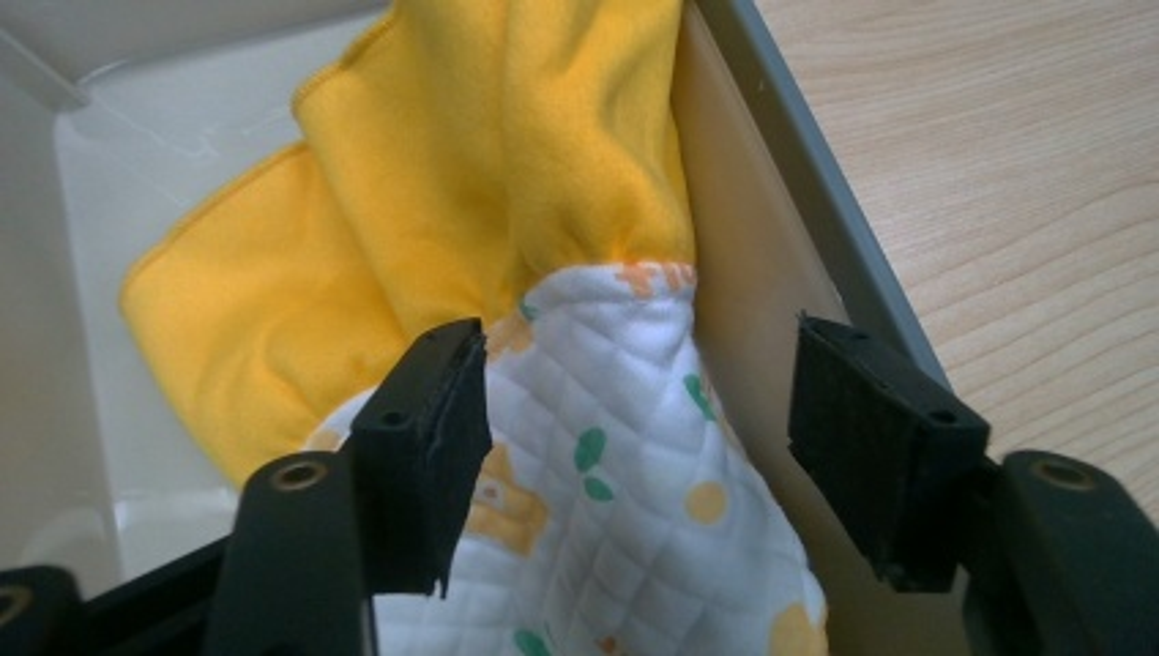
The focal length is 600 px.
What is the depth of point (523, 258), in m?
0.11
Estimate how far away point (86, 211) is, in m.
0.19
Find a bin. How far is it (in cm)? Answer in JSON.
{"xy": [146, 86], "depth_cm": 19.9}
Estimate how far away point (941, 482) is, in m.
0.07
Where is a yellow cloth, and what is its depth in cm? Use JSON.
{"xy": [479, 170], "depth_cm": 11.5}
